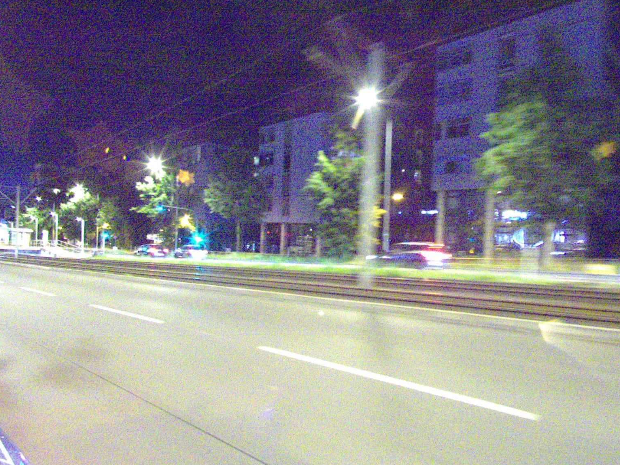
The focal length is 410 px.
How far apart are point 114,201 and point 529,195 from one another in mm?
66345

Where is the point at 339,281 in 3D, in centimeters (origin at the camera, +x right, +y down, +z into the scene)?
(103, 166, 1418)

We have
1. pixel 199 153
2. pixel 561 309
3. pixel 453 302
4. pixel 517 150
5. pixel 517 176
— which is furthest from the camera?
pixel 199 153

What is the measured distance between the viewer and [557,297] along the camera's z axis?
9.75 meters

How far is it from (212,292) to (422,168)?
63.6 meters

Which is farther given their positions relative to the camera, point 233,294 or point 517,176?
point 517,176

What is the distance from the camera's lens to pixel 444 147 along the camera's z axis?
131ft

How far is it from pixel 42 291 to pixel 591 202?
85.8 ft

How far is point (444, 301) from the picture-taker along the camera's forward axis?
376 inches

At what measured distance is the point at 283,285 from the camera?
520 inches

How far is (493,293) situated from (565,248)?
27.4m

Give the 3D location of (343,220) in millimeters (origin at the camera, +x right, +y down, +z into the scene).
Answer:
(2646, -908, 32402)

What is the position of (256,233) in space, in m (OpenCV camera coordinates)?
(-10.10, 0.14, 77.97)

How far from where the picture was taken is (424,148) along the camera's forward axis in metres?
69.9

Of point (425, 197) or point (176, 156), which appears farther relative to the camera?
point (425, 197)

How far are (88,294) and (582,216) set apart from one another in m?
24.1

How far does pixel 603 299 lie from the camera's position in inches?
360

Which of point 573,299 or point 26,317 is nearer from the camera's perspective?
point 26,317

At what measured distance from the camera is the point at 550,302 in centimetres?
875

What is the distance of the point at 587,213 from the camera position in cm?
2243

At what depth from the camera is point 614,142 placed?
20.5 meters

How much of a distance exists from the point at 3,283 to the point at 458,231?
35.3m

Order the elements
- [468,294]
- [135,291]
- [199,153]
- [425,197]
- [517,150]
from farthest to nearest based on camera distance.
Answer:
[199,153], [425,197], [517,150], [135,291], [468,294]
